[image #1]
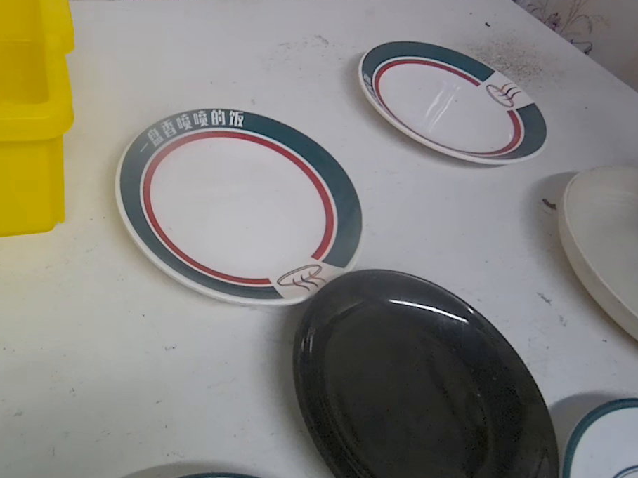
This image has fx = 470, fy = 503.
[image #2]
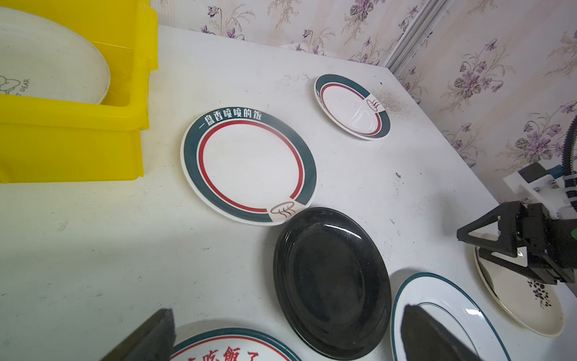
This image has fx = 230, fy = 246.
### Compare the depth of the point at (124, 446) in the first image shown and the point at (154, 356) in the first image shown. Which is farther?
point at (154, 356) in the first image shown

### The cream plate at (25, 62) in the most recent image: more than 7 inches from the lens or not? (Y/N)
Y.

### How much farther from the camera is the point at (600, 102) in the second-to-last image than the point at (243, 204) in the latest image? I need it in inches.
14.5

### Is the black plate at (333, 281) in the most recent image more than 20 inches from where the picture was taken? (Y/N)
N.

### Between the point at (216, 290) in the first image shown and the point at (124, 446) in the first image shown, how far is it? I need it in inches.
3.9

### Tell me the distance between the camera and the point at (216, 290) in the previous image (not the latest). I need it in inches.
11.1

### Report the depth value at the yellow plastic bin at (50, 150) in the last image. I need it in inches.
7.5

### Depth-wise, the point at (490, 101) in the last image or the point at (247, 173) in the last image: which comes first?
point at (247, 173) in the last image

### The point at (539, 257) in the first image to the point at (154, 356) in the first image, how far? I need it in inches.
12.4

